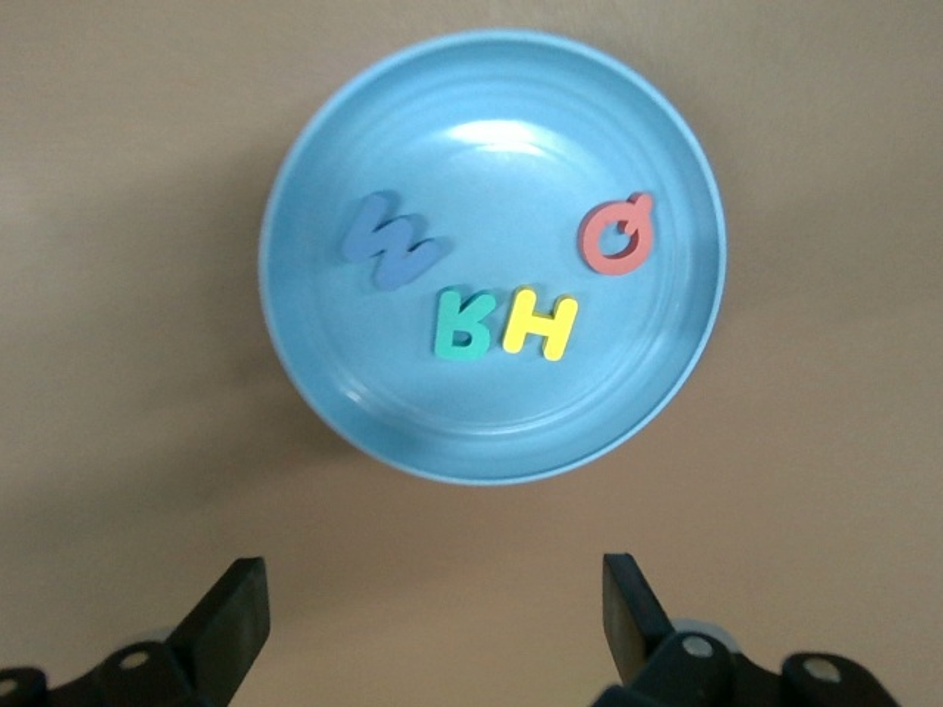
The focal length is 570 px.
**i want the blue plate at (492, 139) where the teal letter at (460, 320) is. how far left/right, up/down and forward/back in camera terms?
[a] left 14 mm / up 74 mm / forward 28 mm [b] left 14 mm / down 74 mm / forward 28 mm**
b

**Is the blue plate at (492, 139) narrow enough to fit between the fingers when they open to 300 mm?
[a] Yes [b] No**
a

